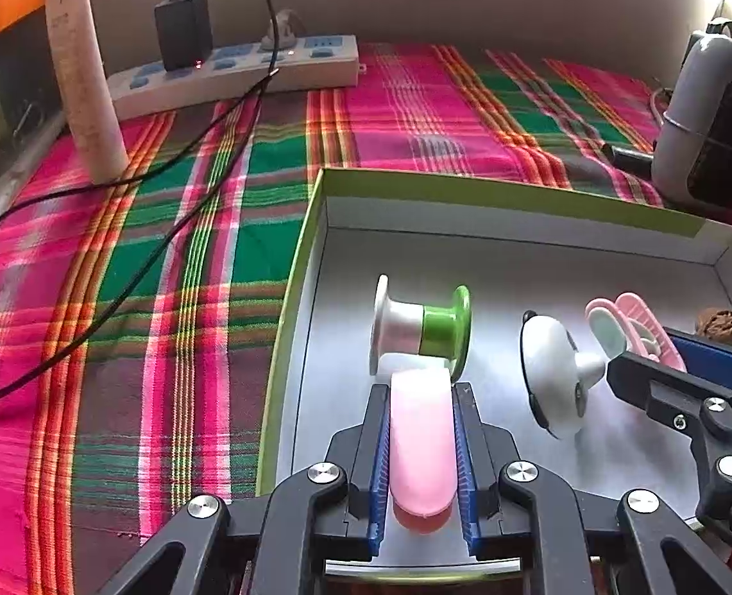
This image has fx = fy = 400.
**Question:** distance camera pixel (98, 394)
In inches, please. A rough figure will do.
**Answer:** approx. 5 inches

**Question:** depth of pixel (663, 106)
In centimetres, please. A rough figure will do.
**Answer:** approx. 34 centimetres

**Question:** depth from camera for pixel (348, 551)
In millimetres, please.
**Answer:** approx. 67 millimetres

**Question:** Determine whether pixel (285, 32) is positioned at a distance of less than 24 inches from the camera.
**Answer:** yes

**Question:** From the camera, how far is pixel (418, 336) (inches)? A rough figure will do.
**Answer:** approx. 5 inches

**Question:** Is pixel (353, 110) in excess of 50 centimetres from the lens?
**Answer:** no

